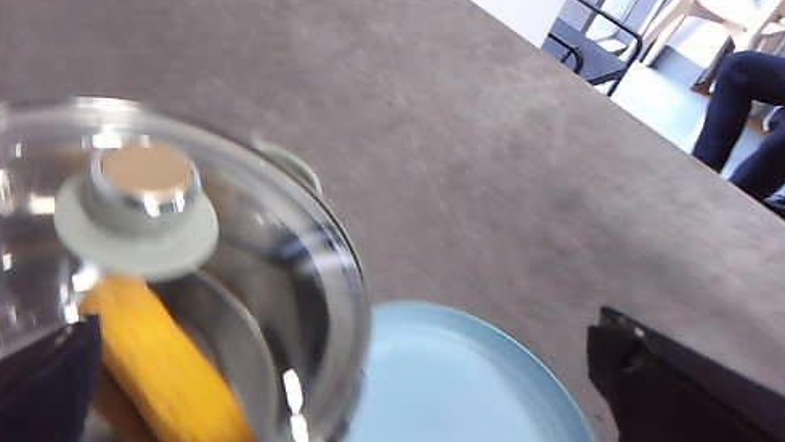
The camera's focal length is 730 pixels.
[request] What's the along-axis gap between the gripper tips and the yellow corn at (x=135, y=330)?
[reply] 8.4 inches
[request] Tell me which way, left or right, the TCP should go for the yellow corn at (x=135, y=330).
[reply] left
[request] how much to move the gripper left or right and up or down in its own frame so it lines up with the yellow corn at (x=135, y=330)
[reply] 4.4 inches left; 5.1 inches down
